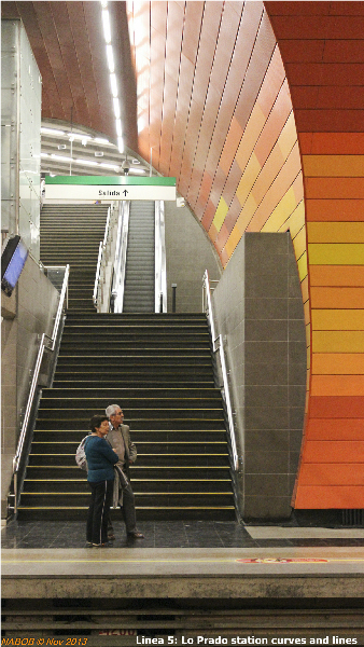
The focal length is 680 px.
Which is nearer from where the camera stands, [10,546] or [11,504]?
[10,546]

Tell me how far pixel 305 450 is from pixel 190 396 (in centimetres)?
253

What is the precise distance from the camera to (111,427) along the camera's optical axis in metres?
6.54

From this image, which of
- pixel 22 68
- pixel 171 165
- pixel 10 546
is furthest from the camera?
pixel 171 165

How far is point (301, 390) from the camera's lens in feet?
23.5

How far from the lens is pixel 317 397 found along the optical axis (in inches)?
279

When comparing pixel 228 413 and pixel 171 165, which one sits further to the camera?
pixel 171 165

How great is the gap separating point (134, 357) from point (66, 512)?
131 inches

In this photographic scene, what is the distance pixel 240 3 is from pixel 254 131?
5.40 feet

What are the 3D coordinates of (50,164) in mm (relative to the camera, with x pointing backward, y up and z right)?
(-25438, 5923, -4919)

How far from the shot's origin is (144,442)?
27.0ft

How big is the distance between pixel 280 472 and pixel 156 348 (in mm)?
3922

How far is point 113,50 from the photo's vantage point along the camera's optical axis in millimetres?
11375

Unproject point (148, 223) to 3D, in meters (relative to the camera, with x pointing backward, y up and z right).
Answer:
(-18.95, 2.77, -0.94)

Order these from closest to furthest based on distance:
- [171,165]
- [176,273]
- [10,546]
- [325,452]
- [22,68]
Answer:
1. [10,546]
2. [325,452]
3. [22,68]
4. [171,165]
5. [176,273]

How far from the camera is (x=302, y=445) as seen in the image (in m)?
7.09

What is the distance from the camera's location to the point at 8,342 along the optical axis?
778 centimetres

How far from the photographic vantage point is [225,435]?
27.8 feet

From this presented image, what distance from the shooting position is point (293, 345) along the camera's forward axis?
7.22m

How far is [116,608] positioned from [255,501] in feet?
8.33

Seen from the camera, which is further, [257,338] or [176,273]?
[176,273]

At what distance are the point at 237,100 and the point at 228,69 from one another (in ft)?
1.31

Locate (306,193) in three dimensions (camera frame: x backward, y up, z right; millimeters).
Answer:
(-6805, 1294, 1241)
